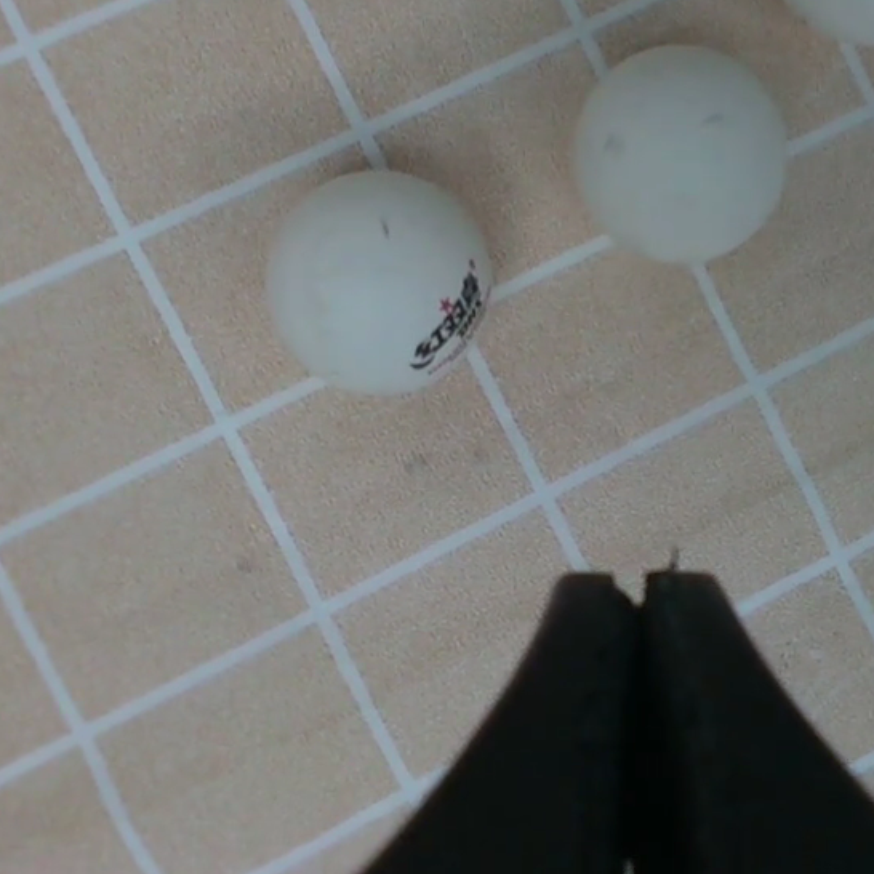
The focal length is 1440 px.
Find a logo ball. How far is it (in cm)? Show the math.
Location: (376, 279)
Edges: (349, 391), (403, 173)
Apparent size = sqrt((403 - 349)^2 + (391 - 173)^2) = 225 px
True size: about 3.9 cm
Depth = focal length * true size / apparent size = 1440 * 3.9 / 225 = 25.0 cm
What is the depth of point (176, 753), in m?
0.27
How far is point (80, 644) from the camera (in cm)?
26.8
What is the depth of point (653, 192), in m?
0.25
